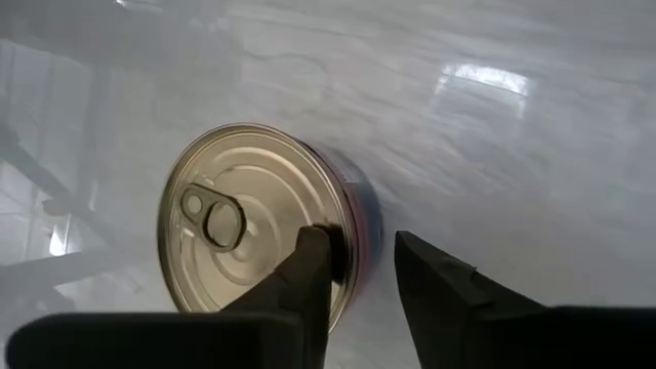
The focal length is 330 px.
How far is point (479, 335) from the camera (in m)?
0.055
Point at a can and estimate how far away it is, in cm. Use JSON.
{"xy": [256, 186], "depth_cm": 12.0}
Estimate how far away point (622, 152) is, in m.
0.104
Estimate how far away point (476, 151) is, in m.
0.122
